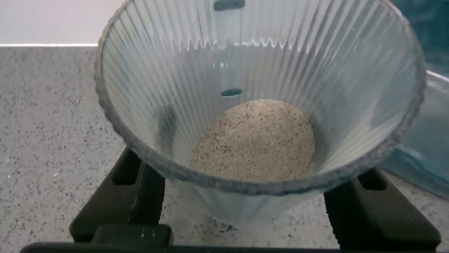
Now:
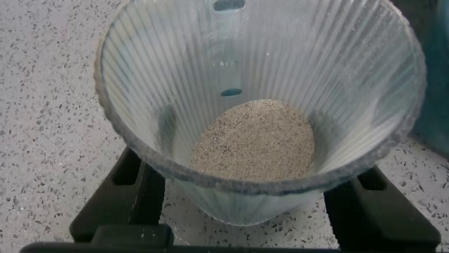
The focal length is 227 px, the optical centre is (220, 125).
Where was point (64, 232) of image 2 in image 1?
hidden
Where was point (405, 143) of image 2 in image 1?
hidden
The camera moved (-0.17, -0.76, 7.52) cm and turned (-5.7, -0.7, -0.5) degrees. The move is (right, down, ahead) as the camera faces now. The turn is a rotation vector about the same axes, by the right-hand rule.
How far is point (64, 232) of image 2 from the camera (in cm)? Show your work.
Match in image 1: hidden, so can't triangulate
Estimated depth ≈ 15.2 cm
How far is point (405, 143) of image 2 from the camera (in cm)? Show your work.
Match in image 1: hidden, so can't triangulate
Estimated depth ≈ 16.5 cm
